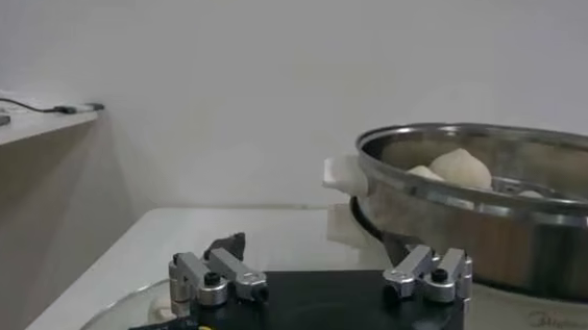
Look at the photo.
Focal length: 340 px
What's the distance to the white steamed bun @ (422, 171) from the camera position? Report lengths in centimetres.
Approximately 35.7 cm

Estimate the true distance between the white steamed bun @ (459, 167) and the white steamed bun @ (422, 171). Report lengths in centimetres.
Approximately 9.0 cm

